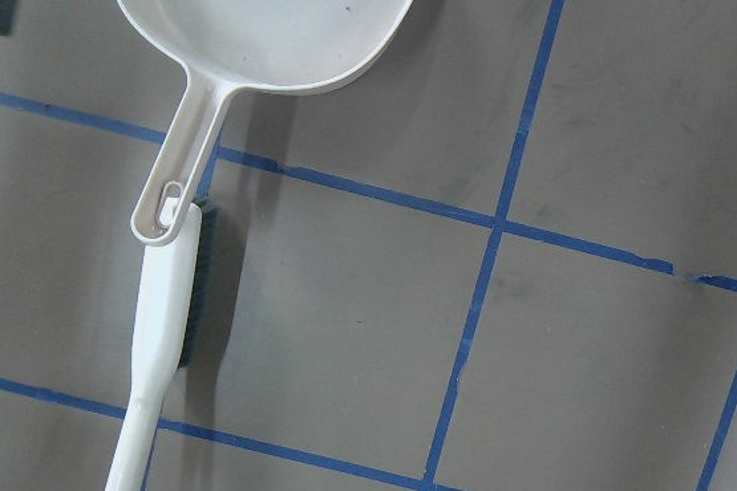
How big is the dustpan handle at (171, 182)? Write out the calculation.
Physical size ≈ 12.4 cm
Edge pixels: (147, 245), (211, 82)
Size in pixels = √((211 - 147)² + (245 - 82)²) = 175 px
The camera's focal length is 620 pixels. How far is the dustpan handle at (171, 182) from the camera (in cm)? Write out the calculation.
Distance from the camera = focal length · physical size / size in pixels = 620 · 12.4 / 175 = 43.9 cm
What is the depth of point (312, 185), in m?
0.512
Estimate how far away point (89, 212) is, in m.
0.514
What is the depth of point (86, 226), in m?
0.515
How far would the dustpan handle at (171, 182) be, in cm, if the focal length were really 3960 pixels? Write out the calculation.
Distance from the camera = focal length · physical size / size in pixels = 3960 · 12.4 / 175 = 280.6 cm
